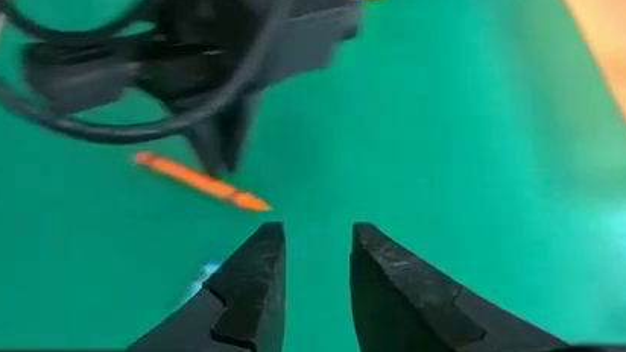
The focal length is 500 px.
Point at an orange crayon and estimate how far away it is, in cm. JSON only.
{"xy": [163, 164], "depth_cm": 32.1}
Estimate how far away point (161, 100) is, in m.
0.238
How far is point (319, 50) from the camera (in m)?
0.220
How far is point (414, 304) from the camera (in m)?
0.071
